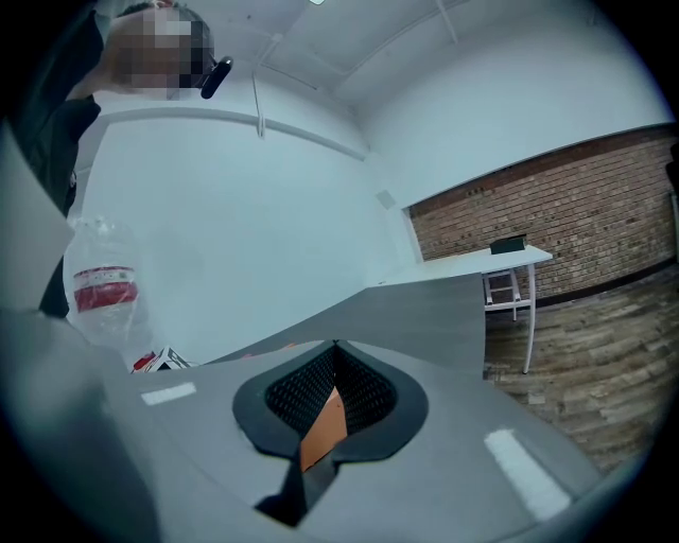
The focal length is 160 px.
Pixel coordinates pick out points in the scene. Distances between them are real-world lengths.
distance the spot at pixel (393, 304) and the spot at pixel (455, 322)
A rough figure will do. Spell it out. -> Thirteen inches
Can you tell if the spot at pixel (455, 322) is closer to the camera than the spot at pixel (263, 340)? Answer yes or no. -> Yes
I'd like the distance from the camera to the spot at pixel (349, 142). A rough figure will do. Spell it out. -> Fifty-four inches
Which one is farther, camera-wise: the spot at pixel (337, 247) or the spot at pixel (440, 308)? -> The spot at pixel (337, 247)
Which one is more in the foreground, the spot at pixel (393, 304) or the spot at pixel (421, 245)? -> The spot at pixel (393, 304)
